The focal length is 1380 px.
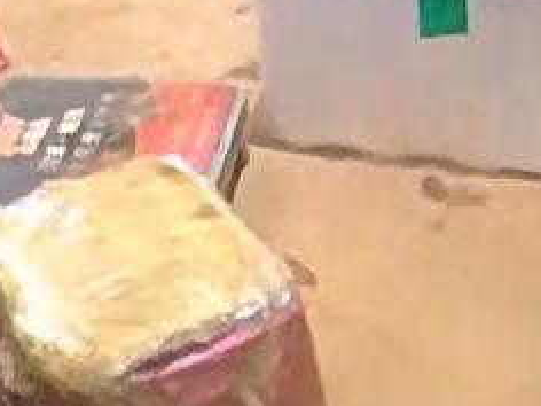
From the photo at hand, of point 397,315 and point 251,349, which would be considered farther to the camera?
point 397,315

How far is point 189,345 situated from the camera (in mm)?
1101

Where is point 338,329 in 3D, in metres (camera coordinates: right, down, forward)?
(0.073, 0.135, 1.479)

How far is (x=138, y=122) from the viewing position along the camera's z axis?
1589 millimetres

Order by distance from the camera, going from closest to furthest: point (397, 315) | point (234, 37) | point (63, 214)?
point (63, 214) < point (397, 315) < point (234, 37)

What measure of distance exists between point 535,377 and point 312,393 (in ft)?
0.81

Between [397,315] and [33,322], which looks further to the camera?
[397,315]

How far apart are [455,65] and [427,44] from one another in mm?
39

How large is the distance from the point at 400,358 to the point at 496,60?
1.145 feet

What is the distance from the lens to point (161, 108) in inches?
61.77

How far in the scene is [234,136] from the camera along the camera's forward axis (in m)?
1.64

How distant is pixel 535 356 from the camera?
1.41 metres

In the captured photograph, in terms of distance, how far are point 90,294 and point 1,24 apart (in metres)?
1.05

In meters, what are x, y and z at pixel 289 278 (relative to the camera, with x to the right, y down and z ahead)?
(0.017, 0.063, 1.158)

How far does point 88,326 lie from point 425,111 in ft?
1.99

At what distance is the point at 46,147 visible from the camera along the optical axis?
1.65m

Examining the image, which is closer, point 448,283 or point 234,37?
point 448,283

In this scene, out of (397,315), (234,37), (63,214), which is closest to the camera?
(63,214)

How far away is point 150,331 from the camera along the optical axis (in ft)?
3.65

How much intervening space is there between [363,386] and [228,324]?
0.36 m

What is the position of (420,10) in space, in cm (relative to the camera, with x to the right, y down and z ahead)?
(16.6, -21.3, 151.4)

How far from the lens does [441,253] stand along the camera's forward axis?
162.2 cm

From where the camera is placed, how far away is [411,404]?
4.686 feet
